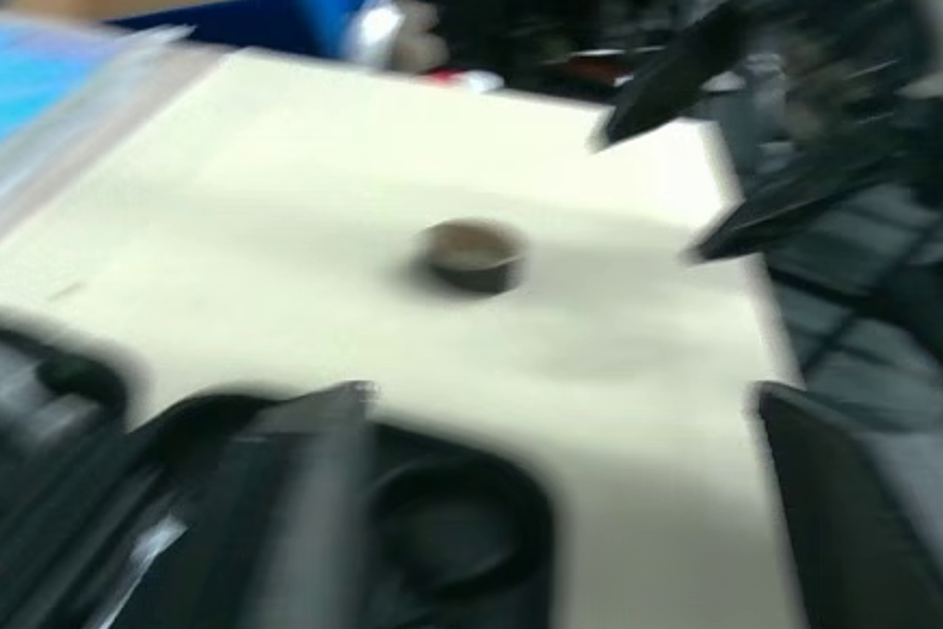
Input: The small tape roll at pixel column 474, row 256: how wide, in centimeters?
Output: 4.9 cm.
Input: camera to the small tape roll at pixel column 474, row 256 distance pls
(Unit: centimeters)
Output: 43.0 cm.
